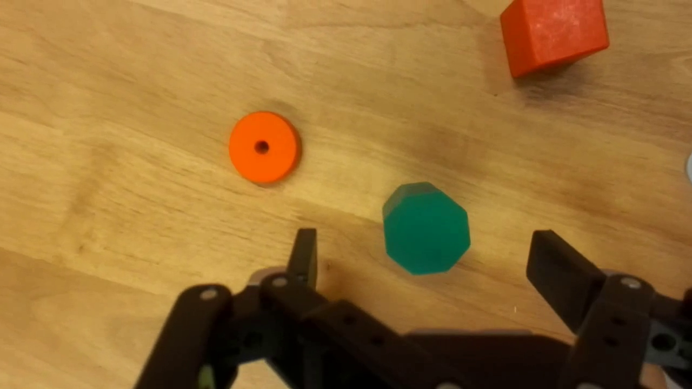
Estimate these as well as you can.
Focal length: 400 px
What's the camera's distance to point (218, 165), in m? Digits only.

0.217

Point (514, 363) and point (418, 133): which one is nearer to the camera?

point (514, 363)

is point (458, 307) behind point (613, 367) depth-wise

yes

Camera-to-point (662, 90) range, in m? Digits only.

0.197

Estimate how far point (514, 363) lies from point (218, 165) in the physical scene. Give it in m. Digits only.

0.177

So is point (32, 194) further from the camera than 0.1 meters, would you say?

yes

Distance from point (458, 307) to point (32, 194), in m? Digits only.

0.248

